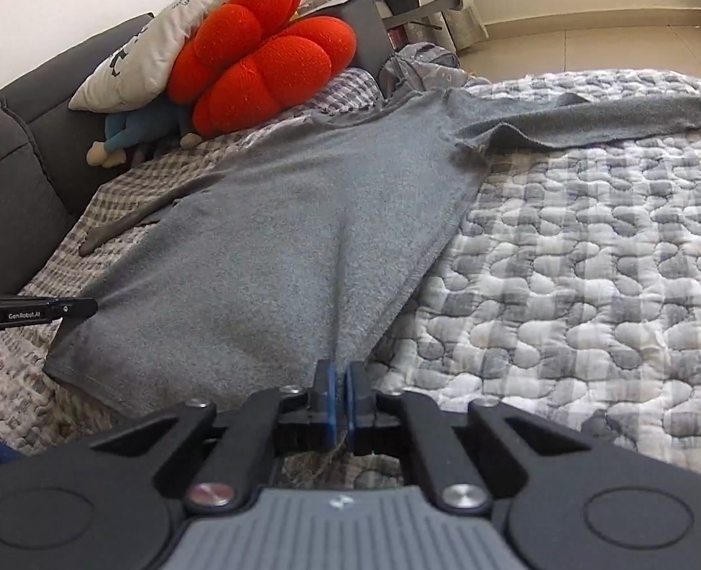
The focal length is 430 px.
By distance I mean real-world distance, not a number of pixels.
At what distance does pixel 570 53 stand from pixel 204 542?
6.643 ft

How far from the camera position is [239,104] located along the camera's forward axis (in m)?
0.679

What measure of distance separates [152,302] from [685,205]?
15.97 inches

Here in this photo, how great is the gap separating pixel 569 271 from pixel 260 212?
0.921ft

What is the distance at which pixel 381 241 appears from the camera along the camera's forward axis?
28.3 centimetres

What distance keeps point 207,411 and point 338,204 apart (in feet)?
0.919

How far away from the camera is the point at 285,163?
46.6 cm

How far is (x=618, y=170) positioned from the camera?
25.5 cm

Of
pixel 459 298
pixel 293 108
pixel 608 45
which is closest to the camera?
pixel 459 298

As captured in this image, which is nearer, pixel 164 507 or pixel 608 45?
pixel 164 507

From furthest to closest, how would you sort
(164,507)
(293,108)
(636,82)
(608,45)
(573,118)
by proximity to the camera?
(608,45) > (293,108) > (636,82) > (573,118) > (164,507)

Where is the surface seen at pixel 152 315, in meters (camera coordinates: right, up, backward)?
(-0.160, -0.026, -0.321)

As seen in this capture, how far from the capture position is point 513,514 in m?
0.051

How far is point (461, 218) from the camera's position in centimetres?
27.8

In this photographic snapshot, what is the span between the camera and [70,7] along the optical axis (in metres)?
0.941

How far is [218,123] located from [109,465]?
770 mm

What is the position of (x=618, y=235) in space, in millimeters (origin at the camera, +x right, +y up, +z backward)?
(158, 27, -216)

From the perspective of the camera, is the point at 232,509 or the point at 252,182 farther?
the point at 252,182

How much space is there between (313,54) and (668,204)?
625 mm

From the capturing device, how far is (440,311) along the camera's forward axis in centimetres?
23.2

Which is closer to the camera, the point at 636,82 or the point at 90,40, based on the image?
the point at 636,82

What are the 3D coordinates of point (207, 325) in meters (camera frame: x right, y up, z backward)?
(-0.093, -0.027, -0.270)

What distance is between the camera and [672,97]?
26.1 centimetres
